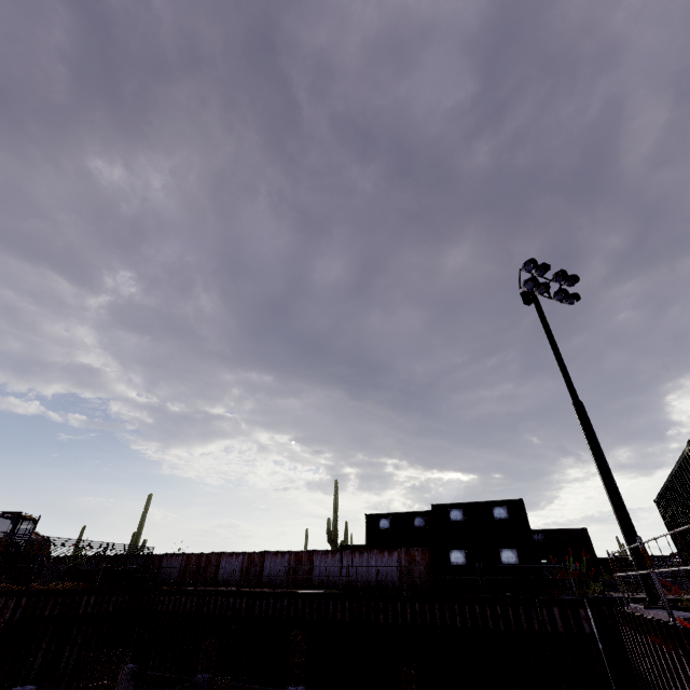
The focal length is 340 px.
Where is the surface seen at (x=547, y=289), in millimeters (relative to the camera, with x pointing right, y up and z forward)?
(8189, 2249, 13977)

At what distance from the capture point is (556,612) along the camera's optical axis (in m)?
15.9

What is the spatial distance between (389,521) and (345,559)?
5.95 metres

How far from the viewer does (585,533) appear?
33.9 meters

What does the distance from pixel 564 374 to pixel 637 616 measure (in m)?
7.13

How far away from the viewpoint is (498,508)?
23.2m

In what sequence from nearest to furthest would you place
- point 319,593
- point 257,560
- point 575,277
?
1. point 575,277
2. point 319,593
3. point 257,560

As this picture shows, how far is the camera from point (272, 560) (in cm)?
2486

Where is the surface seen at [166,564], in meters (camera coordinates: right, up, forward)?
(-14.54, -17.88, 28.11)

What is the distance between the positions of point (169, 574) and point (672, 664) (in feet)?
104

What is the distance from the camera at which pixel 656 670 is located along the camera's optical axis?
7.27 metres

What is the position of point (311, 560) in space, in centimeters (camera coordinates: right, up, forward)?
(-234, -1484, 2380)

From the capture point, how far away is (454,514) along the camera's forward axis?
24.0 meters

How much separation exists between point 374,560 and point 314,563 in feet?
14.4

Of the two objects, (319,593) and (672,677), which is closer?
(672,677)

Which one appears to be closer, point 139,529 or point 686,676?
point 686,676

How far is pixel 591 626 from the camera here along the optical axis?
1536 cm

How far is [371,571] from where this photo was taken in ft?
72.0

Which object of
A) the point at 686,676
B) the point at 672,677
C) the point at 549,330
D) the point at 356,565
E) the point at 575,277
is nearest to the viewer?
the point at 686,676

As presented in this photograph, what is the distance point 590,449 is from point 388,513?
801 inches

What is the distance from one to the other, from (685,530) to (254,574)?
22879mm

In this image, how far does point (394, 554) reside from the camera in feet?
72.0
